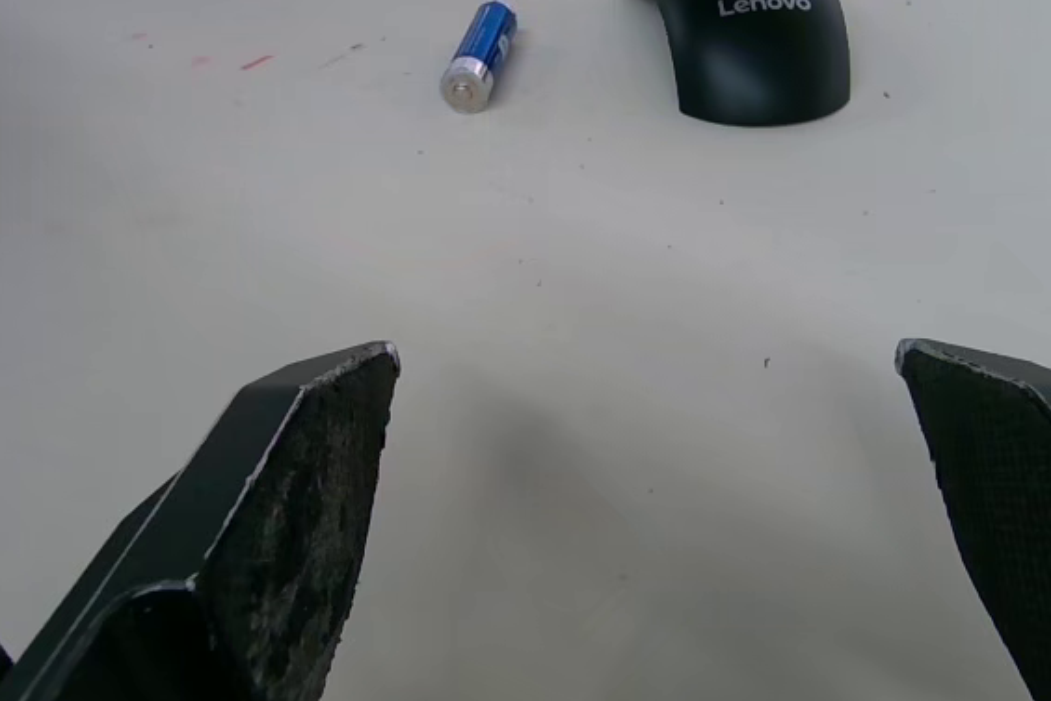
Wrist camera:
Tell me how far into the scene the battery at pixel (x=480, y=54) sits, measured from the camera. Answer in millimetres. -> 204mm
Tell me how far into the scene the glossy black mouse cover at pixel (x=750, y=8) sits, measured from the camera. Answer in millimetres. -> 198mm
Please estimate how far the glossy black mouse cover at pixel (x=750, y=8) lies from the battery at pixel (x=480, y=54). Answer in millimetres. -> 75mm
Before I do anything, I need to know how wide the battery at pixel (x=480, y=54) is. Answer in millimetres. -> 13mm
